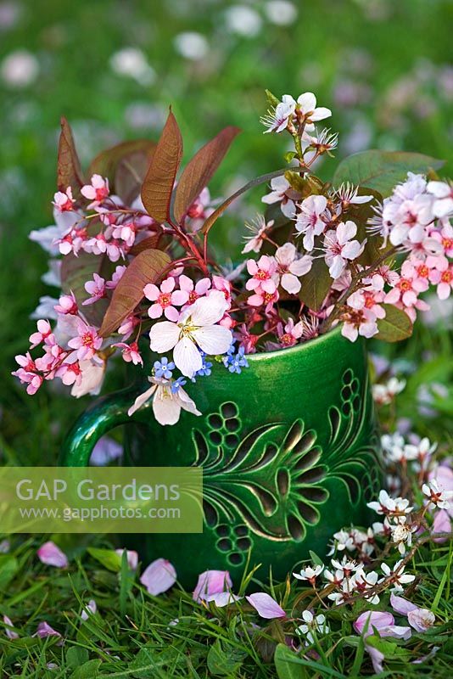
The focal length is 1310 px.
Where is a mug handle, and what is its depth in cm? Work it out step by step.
Location: (95, 426)
Endpoints: (59, 465), (134, 387)
Apparent span = sqrt((134 - 59)^2 + (465 - 387)^2) = 108 px
Physical span ≈ 4.3 cm
Distance from the camera = focal length * physical span / apparent span = 1310 * 4.3 / 108 = 52.2 cm
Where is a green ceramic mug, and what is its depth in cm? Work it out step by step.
Location: (257, 456)
Endpoints: (64, 463), (374, 425)
Apparent span = sqrt((374 - 64)^2 + (463 - 425)^2) = 312 px
Physical span ≈ 12.3 cm
Distance from the camera = focal length * physical span / apparent span = 1310 * 12.3 / 312 = 51.6 cm
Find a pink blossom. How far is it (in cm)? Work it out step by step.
Location: (341, 248)
Endpoints: (332, 277), (349, 221)
Apparent span = sqrt((349 - 332)^2 + (277 - 221)^2) = 59 px
Physical span ≈ 2.1 cm
Distance from the camera = focal length * physical span / apparent span = 1310 * 2.1 / 59 = 46.6 cm
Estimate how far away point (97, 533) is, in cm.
58.3
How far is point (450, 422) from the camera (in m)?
0.645
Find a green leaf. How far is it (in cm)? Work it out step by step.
Location: (383, 169)
Endpoints: (333, 175), (443, 161)
Apparent span = sqrt((443 - 333)^2 + (175 - 161)^2) = 111 px
Physical span ≈ 4.3 cm
Distance from the camera = focal length * physical span / apparent span = 1310 * 4.3 / 111 = 50.7 cm
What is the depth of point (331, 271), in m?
0.473
